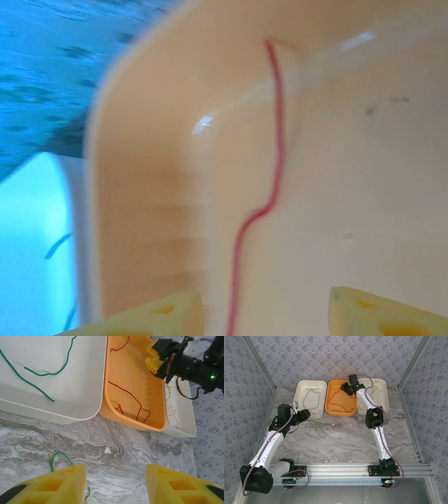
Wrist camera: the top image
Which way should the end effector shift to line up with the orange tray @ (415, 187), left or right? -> right
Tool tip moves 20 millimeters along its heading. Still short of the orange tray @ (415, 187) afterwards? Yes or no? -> yes
